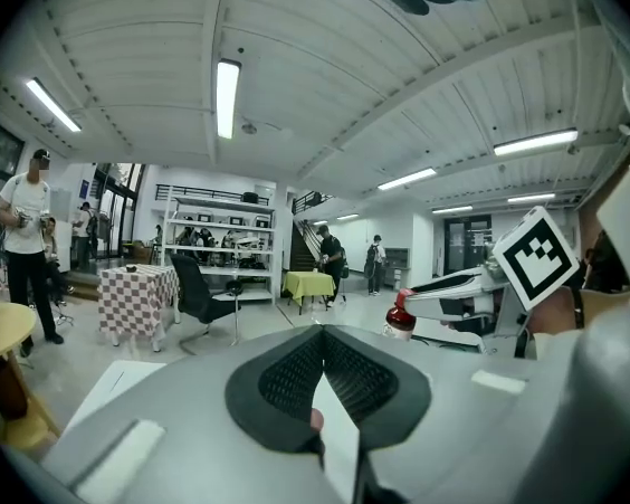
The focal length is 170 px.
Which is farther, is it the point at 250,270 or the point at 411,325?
the point at 250,270

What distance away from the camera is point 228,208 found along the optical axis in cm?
308.0

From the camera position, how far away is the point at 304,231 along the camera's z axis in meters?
6.629

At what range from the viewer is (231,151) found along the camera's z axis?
9.141 feet

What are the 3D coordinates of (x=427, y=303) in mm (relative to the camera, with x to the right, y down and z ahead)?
(131, 62, 171)

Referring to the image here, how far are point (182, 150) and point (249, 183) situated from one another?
15.329ft

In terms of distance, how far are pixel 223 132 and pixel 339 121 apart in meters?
1.560

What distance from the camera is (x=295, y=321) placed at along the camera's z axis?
250.5 cm

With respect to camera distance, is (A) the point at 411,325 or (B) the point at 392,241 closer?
(A) the point at 411,325

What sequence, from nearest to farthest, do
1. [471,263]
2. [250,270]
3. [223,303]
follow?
[223,303] < [250,270] < [471,263]

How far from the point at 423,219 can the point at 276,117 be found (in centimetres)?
500.1

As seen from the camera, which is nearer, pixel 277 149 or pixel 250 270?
pixel 277 149

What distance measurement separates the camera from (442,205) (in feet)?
14.188

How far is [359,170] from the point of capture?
3.345 metres

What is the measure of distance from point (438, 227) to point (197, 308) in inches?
266.51

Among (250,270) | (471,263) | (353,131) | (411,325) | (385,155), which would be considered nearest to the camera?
(411,325)

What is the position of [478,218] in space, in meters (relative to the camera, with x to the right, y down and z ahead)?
(5.441, -1.071, 4.147)

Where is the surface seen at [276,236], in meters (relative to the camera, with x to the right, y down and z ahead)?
(-0.821, -0.330, 3.528)

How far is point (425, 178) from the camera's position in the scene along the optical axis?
3011 millimetres

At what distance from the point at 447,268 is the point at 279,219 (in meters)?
5.799

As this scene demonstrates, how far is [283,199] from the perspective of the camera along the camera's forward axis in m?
3.744

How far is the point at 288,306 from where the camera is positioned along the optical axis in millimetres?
3133

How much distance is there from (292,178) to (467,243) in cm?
596.5
